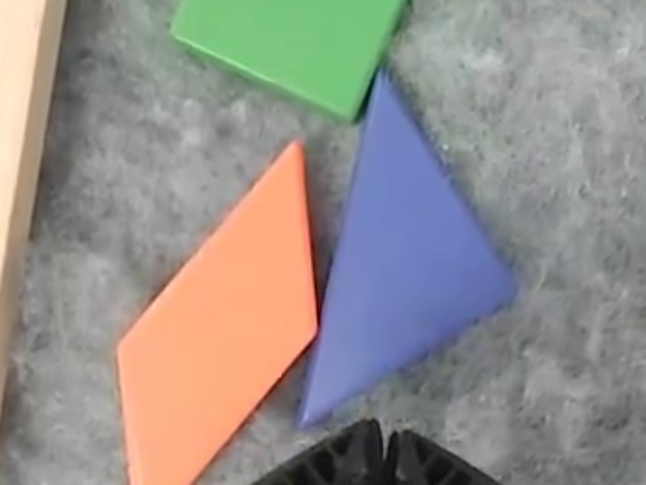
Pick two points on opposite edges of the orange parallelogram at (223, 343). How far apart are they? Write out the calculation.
Physical size ≈ 2.6 cm
Endpoints: (162, 293), (273, 385)
Size in pixels = sqrt((273 - 162)^2 + (385 - 293)^2) = 144 px
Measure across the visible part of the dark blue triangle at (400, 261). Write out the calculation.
Physical size ≈ 3.4 cm
Endpoints: (338, 247), (514, 287)
Size in pixels = sqrt((514 - 338)^2 + (287 - 247)^2) = 180 px
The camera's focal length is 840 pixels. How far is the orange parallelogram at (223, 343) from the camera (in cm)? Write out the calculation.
Depth = focal length * physical size / size in pixels = 840 * 2.6 / 144 = 15.2 cm
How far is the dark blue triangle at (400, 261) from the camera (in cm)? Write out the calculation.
Depth = focal length * physical size / size in pixels = 840 * 3.4 / 180 = 15.9 cm
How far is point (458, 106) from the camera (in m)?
0.162
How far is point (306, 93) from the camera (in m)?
0.153
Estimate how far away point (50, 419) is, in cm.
15.8
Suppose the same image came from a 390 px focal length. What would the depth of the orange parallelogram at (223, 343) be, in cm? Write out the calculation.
Depth = focal length * physical size / size in pixels = 390 * 2.6 / 144 = 7.0 cm
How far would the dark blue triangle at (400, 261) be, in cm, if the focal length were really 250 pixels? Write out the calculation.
Depth = focal length * physical size / size in pixels = 250 * 3.4 / 180 = 4.7 cm
